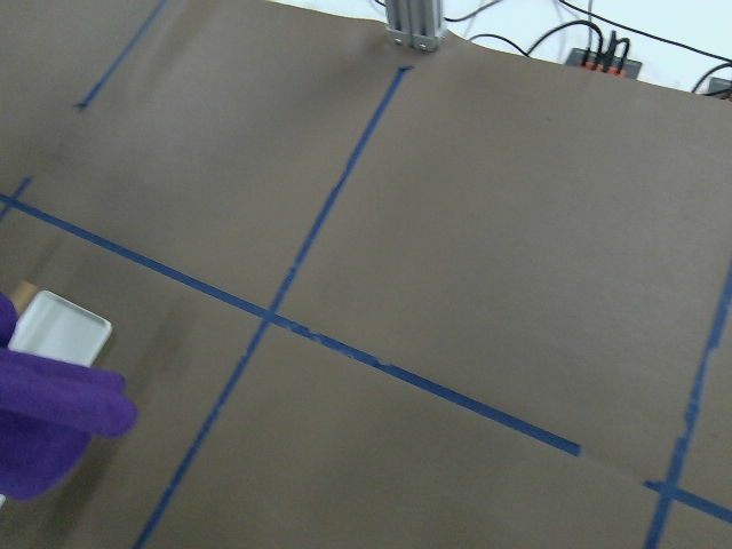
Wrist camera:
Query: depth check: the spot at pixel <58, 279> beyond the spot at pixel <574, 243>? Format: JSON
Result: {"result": true}
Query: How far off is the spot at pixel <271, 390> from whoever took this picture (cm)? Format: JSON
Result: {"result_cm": 52.1}
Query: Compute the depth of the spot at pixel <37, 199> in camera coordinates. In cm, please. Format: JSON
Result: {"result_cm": 66.9}
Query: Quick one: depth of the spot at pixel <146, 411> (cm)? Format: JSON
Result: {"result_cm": 53.5}
